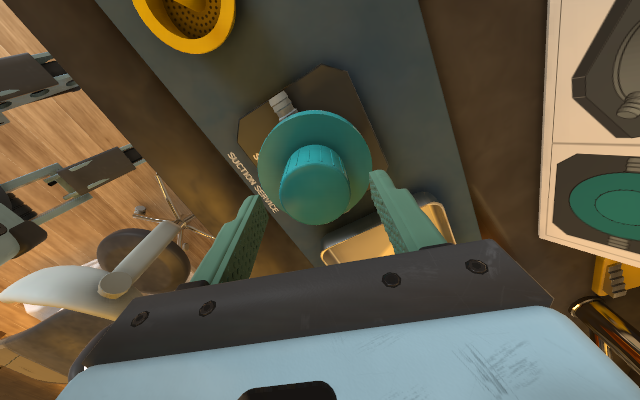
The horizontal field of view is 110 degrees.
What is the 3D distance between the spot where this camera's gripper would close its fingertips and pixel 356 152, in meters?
0.051

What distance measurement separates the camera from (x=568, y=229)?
0.882 ft

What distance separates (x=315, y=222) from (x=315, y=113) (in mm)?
78

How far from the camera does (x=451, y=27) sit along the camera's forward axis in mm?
192

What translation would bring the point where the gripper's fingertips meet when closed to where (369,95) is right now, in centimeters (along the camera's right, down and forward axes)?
(4.9, -9.5, 5.8)

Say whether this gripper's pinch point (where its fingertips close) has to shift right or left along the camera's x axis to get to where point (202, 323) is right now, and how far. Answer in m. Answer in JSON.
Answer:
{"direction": "left", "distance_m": 0.028}

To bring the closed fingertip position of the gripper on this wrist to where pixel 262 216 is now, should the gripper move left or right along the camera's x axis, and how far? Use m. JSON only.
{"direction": "left", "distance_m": 0.035}

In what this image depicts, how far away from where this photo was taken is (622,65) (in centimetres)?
17.1

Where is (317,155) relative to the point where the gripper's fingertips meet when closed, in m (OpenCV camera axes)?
(0.001, -0.027, -0.004)

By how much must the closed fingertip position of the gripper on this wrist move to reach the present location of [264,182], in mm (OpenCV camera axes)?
(-43, -12, 33)

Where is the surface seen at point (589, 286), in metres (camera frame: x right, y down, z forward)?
(0.438, 0.141, 0.365)

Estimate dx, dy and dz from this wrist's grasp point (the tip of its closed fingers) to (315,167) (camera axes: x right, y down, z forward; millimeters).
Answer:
(0, -17, -14)

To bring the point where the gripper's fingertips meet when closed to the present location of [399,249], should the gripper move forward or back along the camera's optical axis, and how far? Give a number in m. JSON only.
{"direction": "back", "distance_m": 0.060}

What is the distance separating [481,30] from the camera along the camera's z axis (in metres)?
0.194

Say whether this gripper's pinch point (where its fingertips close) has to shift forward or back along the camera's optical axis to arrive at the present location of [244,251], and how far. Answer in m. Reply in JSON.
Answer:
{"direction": "back", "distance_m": 0.039}

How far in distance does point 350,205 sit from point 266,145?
8.7cm

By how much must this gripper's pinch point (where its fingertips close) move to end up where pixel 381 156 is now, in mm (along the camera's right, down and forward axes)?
(64, -41, 73)

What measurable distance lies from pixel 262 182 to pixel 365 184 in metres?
0.086

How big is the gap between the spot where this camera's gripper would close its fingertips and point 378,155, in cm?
10.4

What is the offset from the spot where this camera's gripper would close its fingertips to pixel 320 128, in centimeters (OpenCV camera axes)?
(0.3, -5.0, 1.2)
